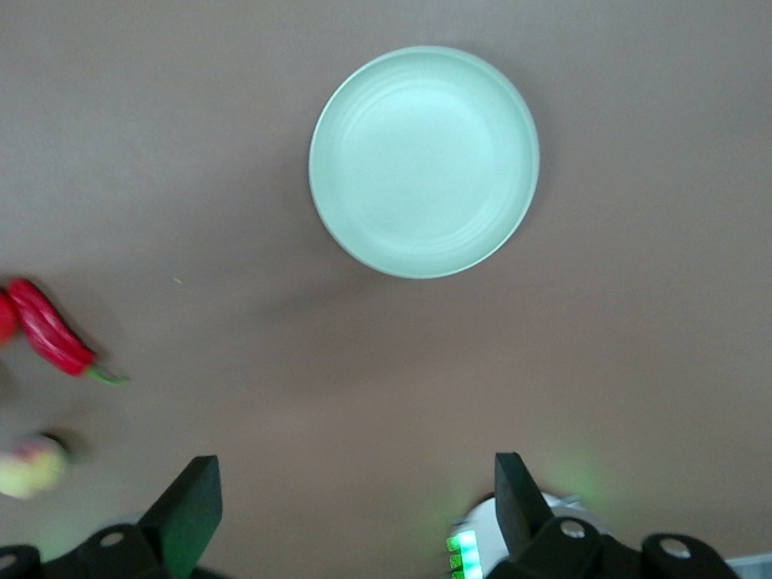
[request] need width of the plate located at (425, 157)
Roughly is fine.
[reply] Approximately 23 centimeters.
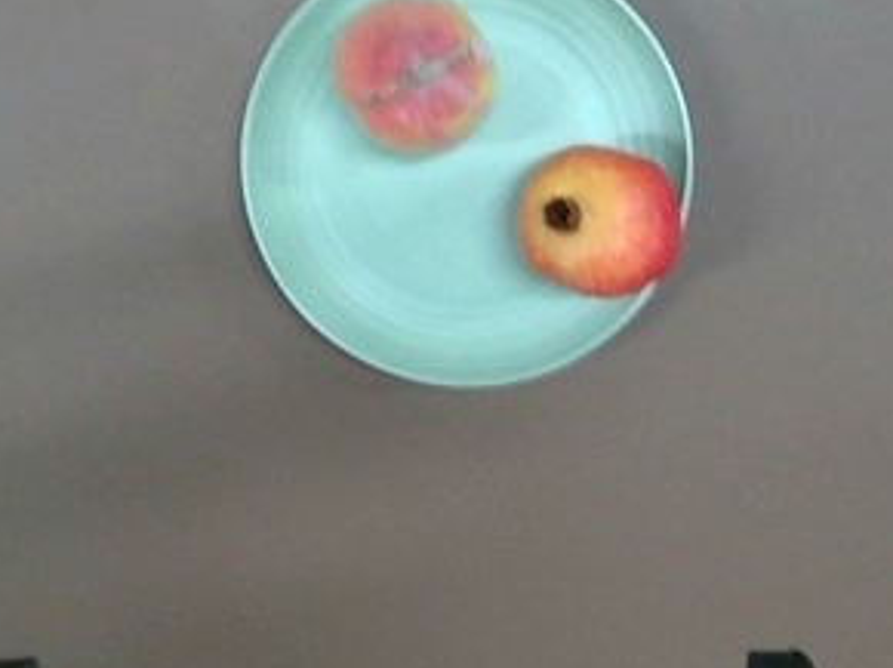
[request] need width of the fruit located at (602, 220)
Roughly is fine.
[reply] Approximately 8 centimeters.
